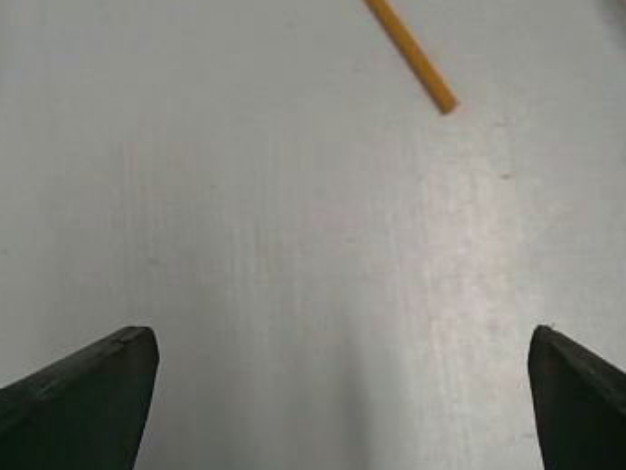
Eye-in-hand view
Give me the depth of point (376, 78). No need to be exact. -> 32 cm.
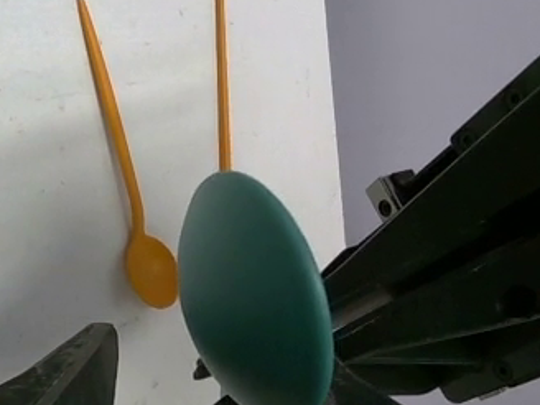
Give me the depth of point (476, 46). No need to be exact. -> 65 cm.
